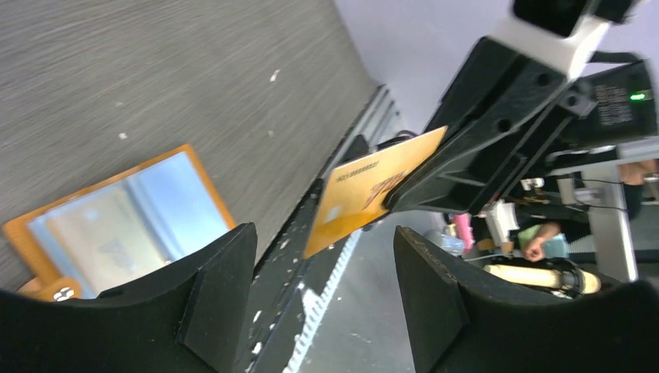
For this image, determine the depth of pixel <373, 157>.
approx. 5.7 in
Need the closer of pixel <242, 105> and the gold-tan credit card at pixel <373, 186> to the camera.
the gold-tan credit card at pixel <373, 186>
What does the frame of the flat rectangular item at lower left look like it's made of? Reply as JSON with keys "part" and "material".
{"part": "frame", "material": "wood"}
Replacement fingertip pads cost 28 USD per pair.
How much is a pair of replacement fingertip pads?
A pair costs 28 USD.
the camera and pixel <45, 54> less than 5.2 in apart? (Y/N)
N
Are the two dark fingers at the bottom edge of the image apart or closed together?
They're apart, with a clear gap between them.
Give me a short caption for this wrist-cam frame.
A black robot gripper is in view near a grey tabletop in a cluttered workspace.
